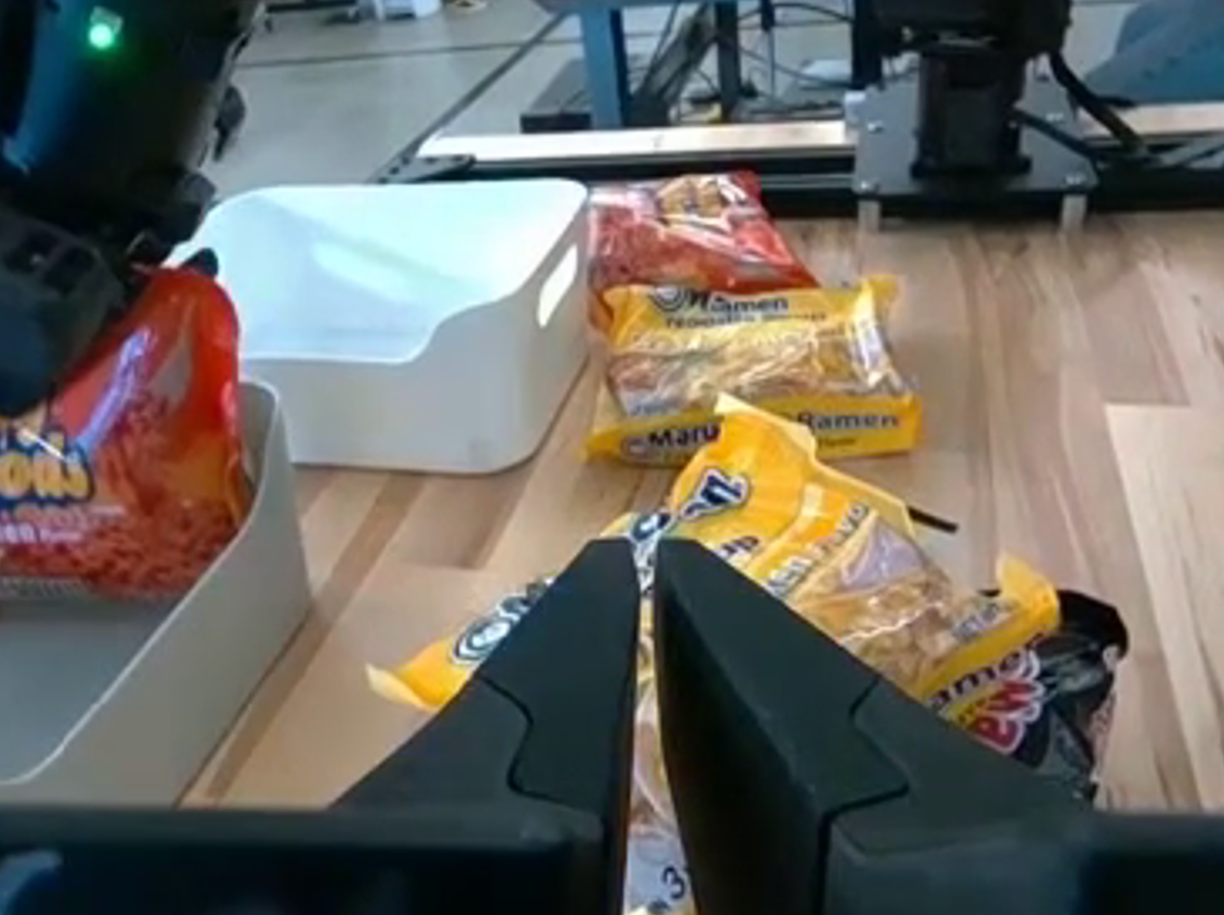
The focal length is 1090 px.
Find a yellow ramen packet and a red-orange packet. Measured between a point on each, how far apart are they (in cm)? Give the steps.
Yellow ramen packet: pixel (783, 350), depth ≈ 44.1 cm
Red-orange packet: pixel (72, 507), depth ≈ 35.5 cm
Gap in the image plane ≈ 25.7 cm
Depth gap = 44.1 - 35.5 = 8.6 cm
Total distance = √(gap in the image plane² + depth gap²) = √(25.7² + 8.6²) = 27.1 cm
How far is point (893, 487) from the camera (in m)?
0.409
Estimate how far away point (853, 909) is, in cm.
5.6
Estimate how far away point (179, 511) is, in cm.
35.7
